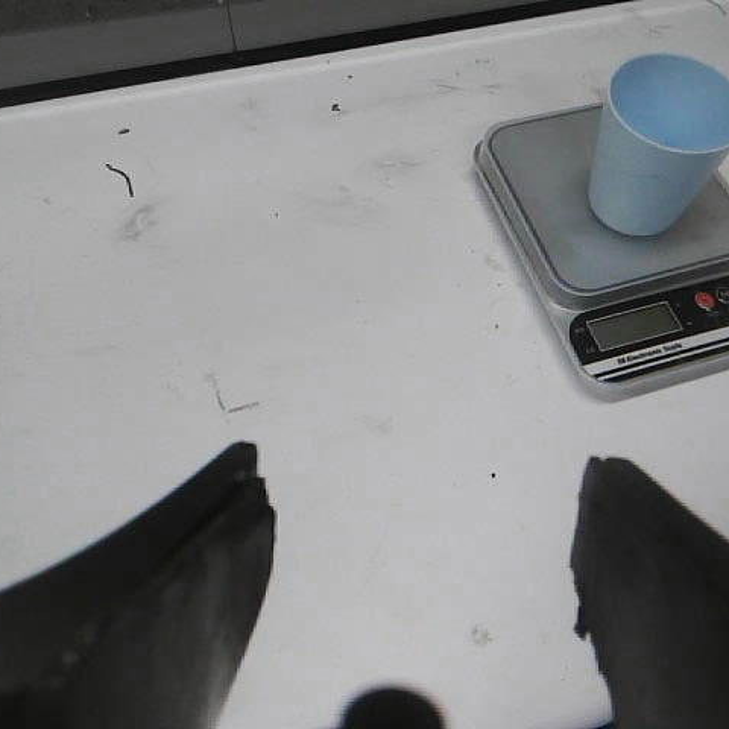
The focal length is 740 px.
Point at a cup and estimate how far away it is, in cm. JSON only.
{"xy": [673, 114], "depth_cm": 43.6}
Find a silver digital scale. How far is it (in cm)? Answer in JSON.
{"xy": [679, 304], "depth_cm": 44.7}
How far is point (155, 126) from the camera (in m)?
0.523
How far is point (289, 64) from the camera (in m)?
0.568
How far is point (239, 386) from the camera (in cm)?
42.0
